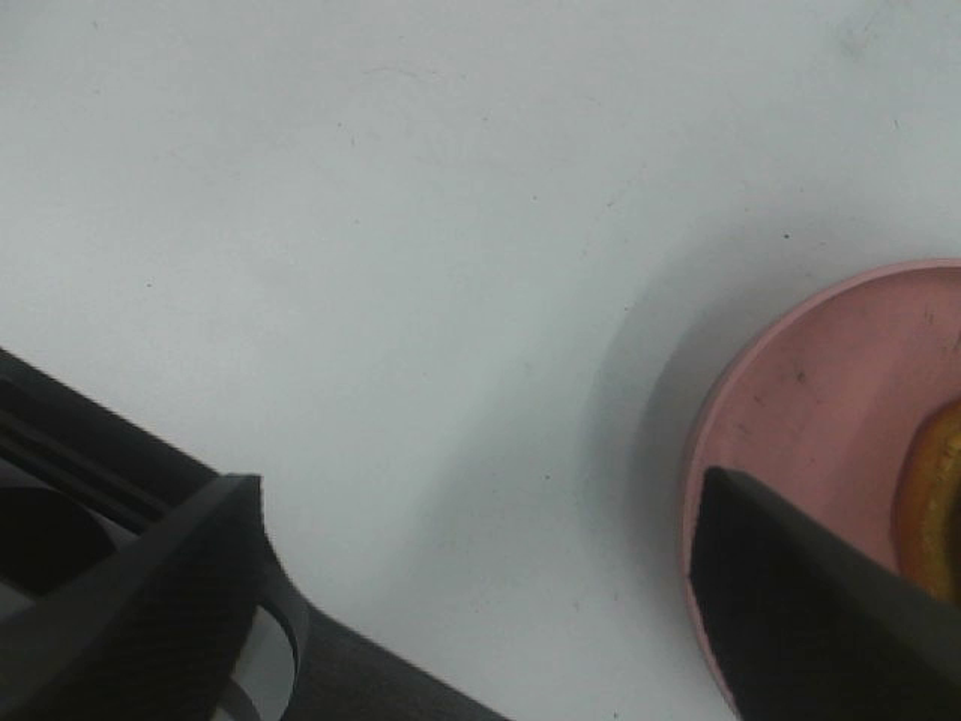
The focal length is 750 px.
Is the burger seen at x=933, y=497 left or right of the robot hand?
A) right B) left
A
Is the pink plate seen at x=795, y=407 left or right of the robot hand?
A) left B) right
B
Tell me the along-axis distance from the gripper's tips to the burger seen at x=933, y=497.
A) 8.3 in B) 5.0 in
B
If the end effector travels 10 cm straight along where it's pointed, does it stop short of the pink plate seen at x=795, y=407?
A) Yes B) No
A
